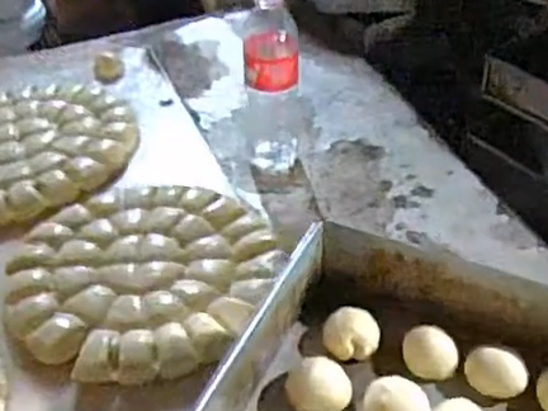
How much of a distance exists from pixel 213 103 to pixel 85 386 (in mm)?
492

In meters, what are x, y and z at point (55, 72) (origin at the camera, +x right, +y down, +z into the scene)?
(-0.316, -0.192, 1.079)

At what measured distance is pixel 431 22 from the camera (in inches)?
68.00

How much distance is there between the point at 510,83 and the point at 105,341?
548 mm

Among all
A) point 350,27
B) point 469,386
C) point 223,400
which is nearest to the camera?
point 223,400

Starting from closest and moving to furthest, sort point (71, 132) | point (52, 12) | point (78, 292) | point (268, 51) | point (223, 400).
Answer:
point (223, 400), point (78, 292), point (268, 51), point (71, 132), point (52, 12)

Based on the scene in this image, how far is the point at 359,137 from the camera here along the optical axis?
0.982m

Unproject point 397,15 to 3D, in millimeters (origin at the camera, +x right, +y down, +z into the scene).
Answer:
(289, -443, 1734)

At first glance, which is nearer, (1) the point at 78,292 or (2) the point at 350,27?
(1) the point at 78,292

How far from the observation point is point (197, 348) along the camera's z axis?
2.215 feet

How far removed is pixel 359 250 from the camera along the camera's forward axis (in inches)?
24.84

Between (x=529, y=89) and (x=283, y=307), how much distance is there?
0.455 metres

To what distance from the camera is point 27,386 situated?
674 millimetres

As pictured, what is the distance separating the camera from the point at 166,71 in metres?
1.087

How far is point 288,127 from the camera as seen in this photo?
0.952 meters

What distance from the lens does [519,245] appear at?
811 millimetres

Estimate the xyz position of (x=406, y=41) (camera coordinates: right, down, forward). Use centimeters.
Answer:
(31.2, -38.7, 174.8)

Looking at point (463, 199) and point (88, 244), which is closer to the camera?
point (88, 244)

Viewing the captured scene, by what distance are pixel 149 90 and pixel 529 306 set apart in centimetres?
64.3

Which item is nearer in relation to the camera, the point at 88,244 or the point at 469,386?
the point at 469,386

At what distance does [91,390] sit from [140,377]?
0.045m

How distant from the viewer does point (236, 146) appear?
38.29 inches

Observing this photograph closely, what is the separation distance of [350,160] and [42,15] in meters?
1.885
